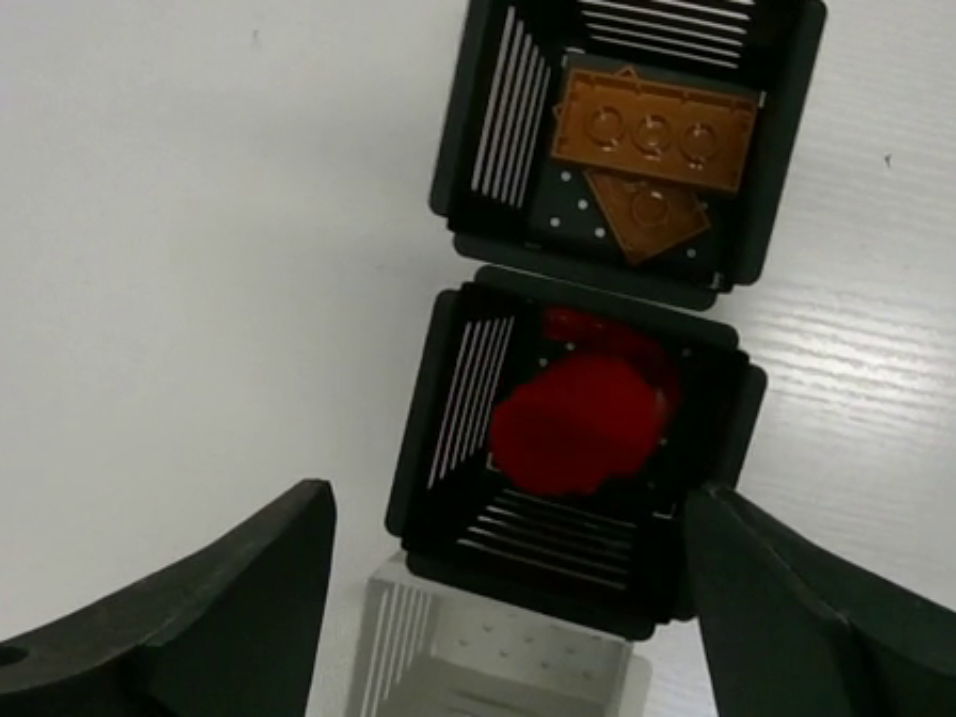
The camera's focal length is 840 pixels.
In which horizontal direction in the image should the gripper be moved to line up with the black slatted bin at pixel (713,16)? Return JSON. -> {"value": "right"}
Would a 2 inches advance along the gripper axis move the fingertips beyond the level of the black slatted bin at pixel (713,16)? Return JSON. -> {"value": false}
